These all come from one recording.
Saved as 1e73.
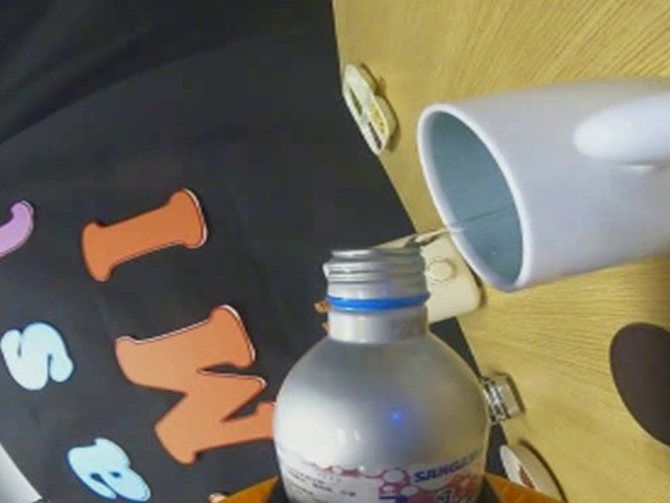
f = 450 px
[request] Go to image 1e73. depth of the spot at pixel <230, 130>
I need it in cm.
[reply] 82.8
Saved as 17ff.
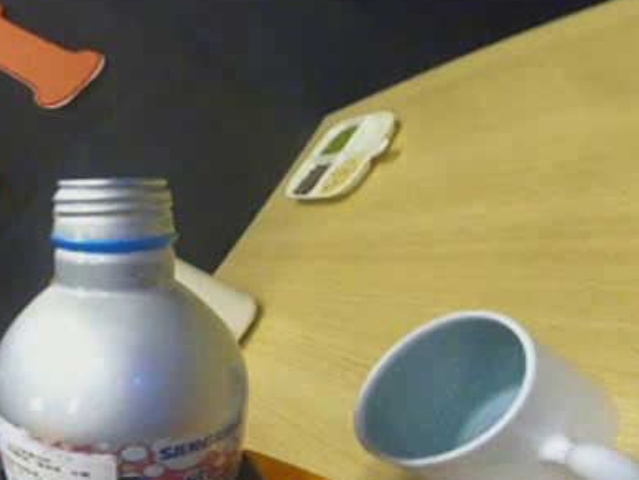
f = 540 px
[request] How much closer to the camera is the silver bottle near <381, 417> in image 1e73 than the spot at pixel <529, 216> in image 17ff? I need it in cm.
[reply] 24.4
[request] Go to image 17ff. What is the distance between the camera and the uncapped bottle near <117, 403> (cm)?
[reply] 9.3
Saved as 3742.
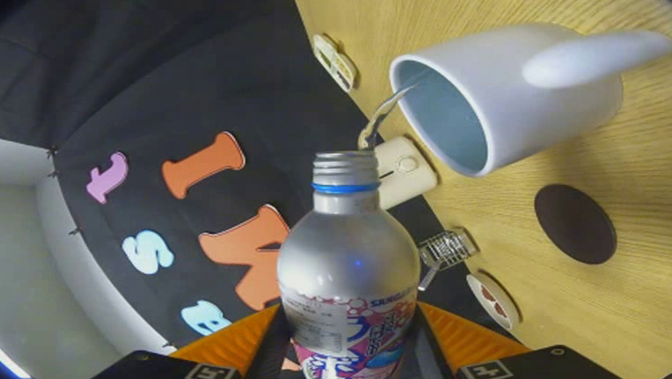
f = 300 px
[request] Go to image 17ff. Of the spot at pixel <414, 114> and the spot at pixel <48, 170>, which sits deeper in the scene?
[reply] spot at pixel <48, 170>
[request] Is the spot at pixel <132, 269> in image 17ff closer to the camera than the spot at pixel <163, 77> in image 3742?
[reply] yes
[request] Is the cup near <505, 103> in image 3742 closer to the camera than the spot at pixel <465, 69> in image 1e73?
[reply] yes
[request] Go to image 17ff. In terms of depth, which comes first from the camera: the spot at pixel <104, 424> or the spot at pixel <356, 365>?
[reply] spot at pixel <104, 424>
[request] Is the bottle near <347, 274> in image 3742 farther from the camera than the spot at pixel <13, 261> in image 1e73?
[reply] no
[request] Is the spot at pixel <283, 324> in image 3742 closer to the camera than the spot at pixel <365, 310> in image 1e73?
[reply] no
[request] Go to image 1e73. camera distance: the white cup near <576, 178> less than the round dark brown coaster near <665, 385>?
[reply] yes
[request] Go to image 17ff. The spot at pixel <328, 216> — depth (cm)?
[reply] 58.0
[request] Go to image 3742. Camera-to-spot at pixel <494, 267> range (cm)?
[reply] 45.9
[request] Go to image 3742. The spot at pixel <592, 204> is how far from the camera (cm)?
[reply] 15.5
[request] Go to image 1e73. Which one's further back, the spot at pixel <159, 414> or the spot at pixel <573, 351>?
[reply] spot at pixel <159, 414>
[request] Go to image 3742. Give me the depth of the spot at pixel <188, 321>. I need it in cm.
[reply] 91.0
